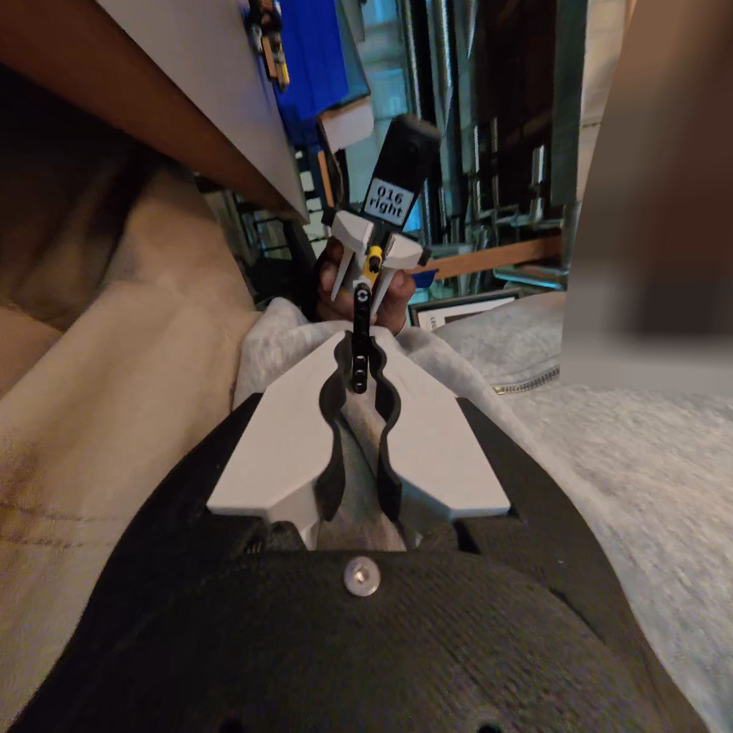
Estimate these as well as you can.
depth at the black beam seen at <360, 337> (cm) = 13.5
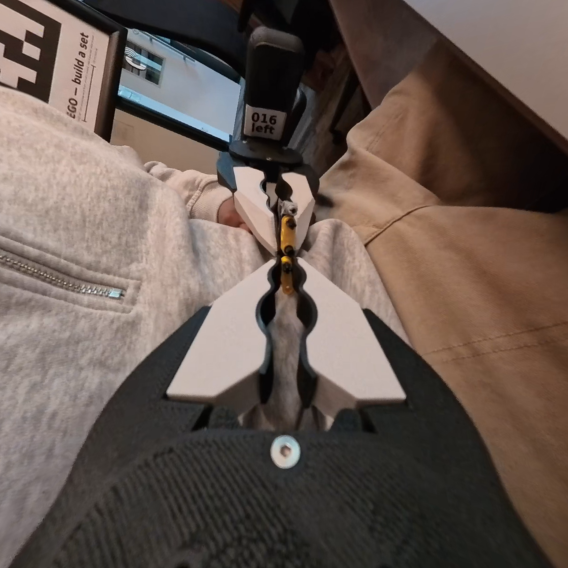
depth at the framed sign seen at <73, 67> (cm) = 42.8
